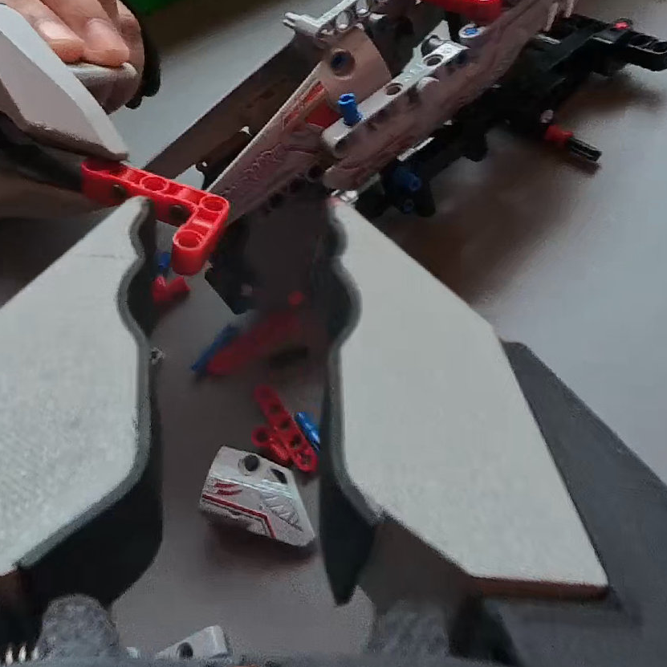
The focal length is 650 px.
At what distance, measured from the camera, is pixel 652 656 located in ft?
0.215

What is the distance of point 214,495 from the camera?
0.213 m

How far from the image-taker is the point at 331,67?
0.651ft

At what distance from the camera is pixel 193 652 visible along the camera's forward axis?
20.1 centimetres

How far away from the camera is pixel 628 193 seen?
235mm

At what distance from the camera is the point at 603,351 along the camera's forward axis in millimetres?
211

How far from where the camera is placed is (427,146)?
0.234m

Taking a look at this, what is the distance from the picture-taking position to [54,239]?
0.343 metres
